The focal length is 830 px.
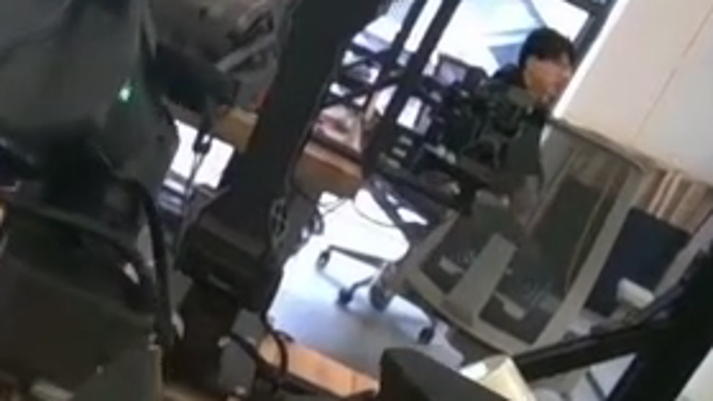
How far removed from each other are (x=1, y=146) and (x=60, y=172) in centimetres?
2.4

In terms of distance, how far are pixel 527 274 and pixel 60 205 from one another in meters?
2.591

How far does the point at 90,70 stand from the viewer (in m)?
0.266

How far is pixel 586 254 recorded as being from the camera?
277.9cm

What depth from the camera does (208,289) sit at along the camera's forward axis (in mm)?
722

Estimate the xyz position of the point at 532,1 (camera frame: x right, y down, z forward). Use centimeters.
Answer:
(79.5, -92.8, 412.9)

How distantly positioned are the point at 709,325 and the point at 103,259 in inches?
22.24

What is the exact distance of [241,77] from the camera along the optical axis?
355 mm

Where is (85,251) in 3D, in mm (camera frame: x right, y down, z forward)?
(-100, 19, 295)

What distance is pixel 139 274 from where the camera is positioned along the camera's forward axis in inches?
11.88

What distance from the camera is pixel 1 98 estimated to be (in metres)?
0.257

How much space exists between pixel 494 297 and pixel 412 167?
0.621 metres

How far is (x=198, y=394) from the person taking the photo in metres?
0.715

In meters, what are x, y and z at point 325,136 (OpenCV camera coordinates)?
(-0.087, -0.161, 2.138)

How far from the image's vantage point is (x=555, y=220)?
109.60 inches

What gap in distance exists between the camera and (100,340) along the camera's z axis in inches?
10.82

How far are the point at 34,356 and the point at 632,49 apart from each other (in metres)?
4.174
